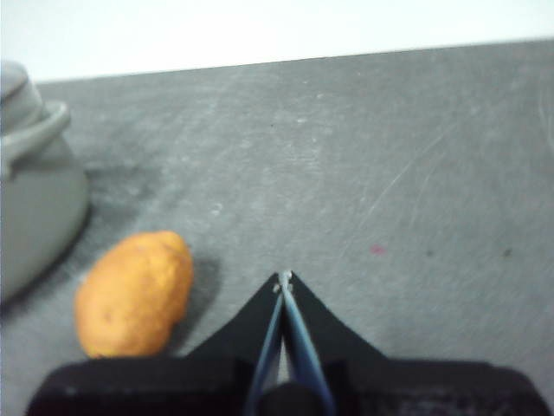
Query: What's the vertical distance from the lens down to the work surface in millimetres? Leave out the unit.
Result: 213
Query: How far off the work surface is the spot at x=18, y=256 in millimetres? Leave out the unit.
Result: 44
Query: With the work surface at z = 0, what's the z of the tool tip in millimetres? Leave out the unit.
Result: 114
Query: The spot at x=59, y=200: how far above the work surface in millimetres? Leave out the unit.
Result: 57
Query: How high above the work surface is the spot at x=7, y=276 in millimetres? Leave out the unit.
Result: 36
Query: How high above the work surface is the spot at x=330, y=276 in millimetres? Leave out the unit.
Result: 0
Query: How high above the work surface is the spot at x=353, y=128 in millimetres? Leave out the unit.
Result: 0
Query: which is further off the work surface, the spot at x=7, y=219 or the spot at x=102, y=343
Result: spot at x=7, y=219
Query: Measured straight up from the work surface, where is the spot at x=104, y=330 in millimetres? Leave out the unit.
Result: 41
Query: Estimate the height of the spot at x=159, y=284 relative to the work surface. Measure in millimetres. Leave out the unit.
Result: 43
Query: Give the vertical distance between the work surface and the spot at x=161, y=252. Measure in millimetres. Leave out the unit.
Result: 51
